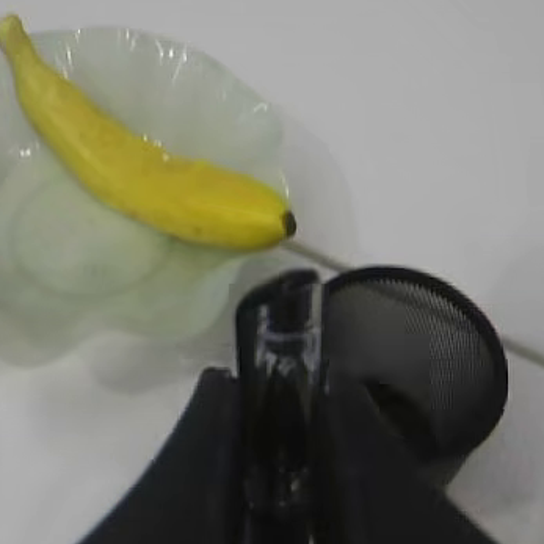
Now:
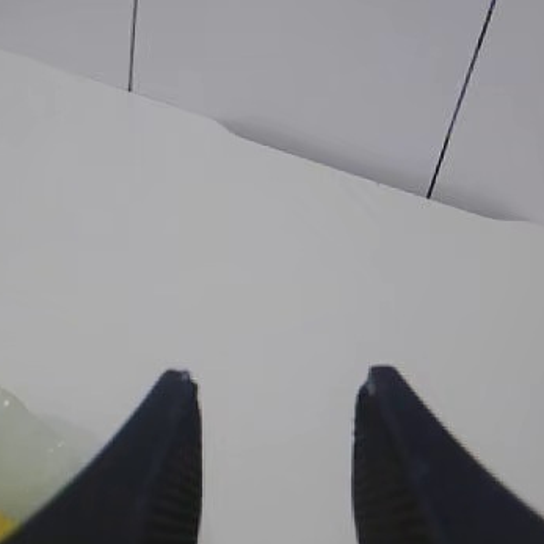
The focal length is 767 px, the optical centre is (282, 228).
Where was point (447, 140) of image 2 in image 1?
out of view
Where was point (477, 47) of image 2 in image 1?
out of view
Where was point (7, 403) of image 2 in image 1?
[199, 68]
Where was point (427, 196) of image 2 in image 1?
out of view
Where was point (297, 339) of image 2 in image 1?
[488, 19]
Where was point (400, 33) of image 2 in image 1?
out of view
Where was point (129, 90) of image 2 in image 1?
out of view
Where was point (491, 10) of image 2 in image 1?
out of view
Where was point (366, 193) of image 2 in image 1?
out of view
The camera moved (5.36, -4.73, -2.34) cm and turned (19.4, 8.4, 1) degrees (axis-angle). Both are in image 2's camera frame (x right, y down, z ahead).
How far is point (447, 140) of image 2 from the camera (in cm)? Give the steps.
Match in image 1: out of view, so can't triangulate
Depth by eye: about 88.4 cm
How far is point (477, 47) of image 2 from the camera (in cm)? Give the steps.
Match in image 1: out of view, so can't triangulate
Depth by eye: about 82.2 cm
